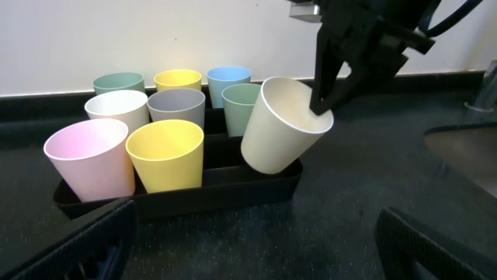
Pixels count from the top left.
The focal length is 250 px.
| camera range to the yellow cup located at (165, 145) | 293 mm |
| the yellow cup located at (165, 145) est. width | 68 mm |
